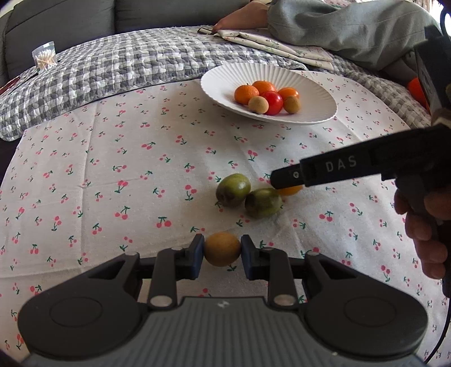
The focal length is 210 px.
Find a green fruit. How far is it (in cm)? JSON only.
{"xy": [232, 190], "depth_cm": 18.4}
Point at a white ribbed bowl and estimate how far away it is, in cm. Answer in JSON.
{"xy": [220, 82], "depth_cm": 31.0}
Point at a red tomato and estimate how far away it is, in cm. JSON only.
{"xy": [274, 100], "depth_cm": 27.2}
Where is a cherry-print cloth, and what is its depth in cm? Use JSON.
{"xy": [126, 172], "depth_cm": 22.1}
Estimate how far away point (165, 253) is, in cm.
9.6
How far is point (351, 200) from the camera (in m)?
0.209
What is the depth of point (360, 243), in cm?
17.5
